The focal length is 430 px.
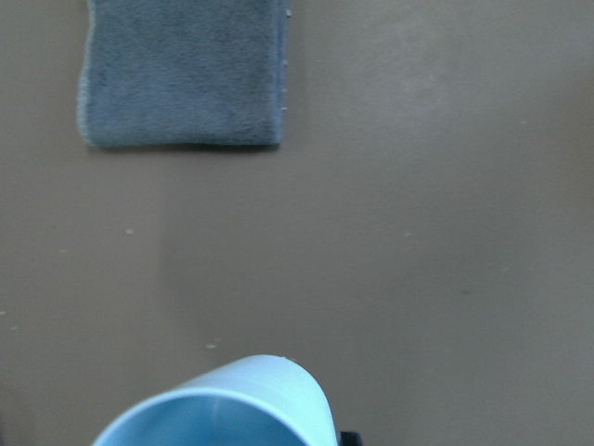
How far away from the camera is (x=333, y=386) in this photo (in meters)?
0.238

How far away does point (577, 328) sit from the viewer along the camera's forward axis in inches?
9.00

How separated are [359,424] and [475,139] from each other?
17.2cm

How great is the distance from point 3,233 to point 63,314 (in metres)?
0.067

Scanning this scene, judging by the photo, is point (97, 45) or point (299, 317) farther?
point (97, 45)

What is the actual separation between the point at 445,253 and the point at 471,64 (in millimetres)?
113

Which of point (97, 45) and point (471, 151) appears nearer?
point (471, 151)

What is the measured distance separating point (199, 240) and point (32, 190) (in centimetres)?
11.6

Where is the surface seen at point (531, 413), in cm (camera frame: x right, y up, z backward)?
(12.3, -10.1, -22.6)

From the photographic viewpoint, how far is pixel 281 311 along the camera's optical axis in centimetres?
24.7

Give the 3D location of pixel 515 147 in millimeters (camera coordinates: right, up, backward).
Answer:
(124, 42, -244)

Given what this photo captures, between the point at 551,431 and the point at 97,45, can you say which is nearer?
the point at 551,431

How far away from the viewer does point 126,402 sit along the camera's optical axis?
0.250 m

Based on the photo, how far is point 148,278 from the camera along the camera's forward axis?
258mm

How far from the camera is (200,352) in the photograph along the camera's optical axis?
0.817ft

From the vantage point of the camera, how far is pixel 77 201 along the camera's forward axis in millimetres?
269

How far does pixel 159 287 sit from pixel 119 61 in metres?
0.142

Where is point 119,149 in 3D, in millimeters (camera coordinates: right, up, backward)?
(-113, 46, -271)

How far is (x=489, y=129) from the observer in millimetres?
247

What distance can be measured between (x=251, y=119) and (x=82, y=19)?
0.470 ft

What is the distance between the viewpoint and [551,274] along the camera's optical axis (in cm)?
23.3
